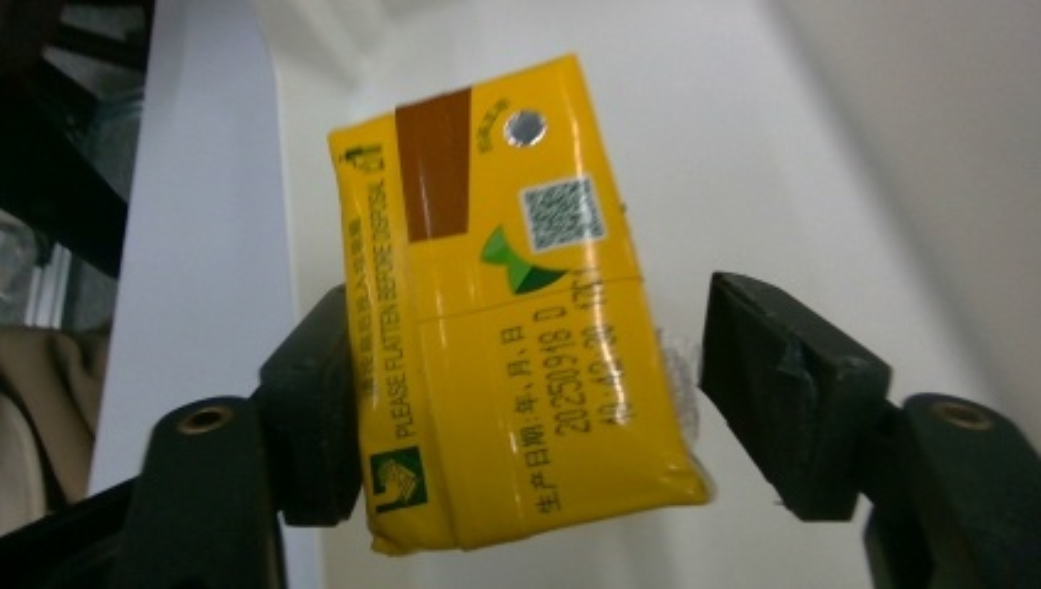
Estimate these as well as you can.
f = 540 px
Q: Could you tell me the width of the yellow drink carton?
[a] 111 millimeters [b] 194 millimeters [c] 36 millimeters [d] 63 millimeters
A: c
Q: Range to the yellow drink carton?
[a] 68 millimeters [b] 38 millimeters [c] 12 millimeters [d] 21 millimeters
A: a
